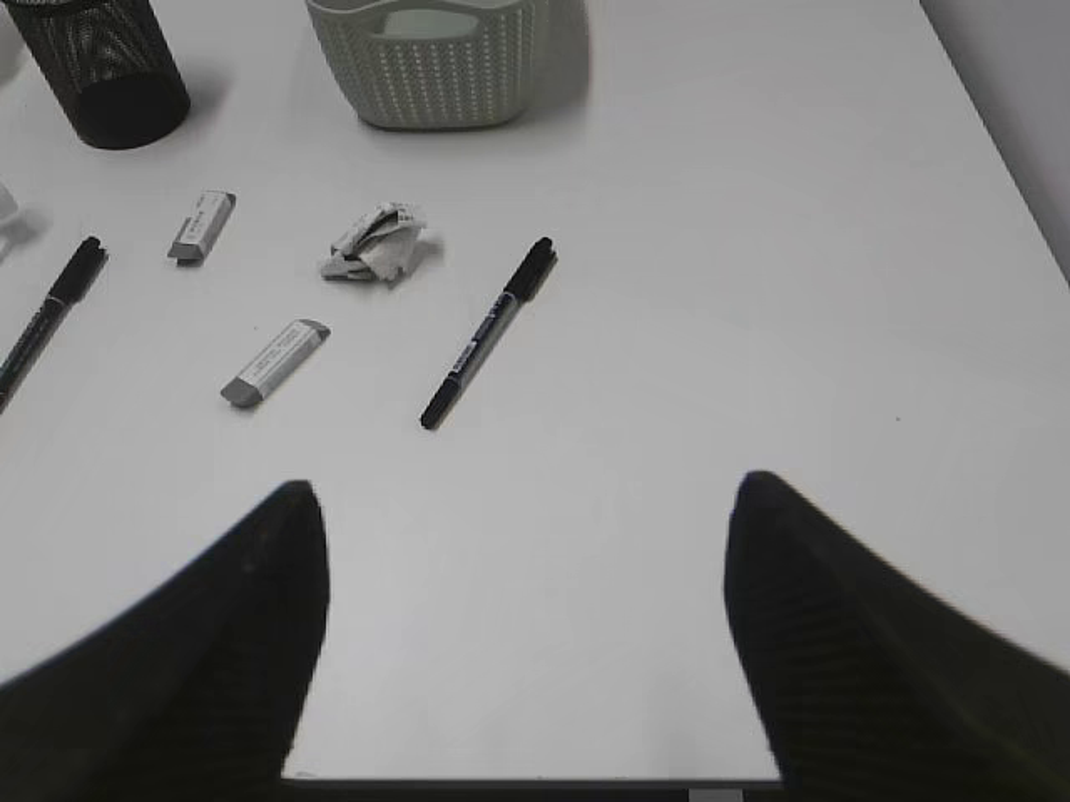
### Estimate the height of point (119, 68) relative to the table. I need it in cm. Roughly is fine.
5 centimeters

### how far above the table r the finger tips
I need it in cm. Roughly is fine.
22 centimeters

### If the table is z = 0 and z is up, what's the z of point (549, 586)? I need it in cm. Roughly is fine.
0 centimeters

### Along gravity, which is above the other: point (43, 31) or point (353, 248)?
point (43, 31)

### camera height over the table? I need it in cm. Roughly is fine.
34 centimeters

